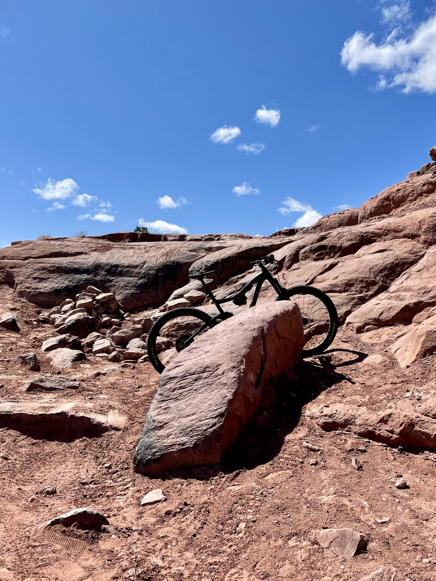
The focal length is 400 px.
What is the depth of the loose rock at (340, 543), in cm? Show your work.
Edges: (321, 530), (360, 548)
Actual size ≈ 25.8 cm
Size in pixels = √((360 − 321)² + (548 − 530)²) = 43 px
Distance from the camera = focal length × actual size ÷ size in pixels = 400 × 25.8 ÷ 43 = 240.0 cm
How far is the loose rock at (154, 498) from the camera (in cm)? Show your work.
Edges: (140, 502), (166, 497)
Actual size ≈ 20.9 cm
Size in pixels = √((166 − 140)² + (502 − 497)²) = 26 px
Distance from the camera = focal length × actual size ÷ size in pixels = 400 × 20.9 ÷ 26 = 321.5 cm
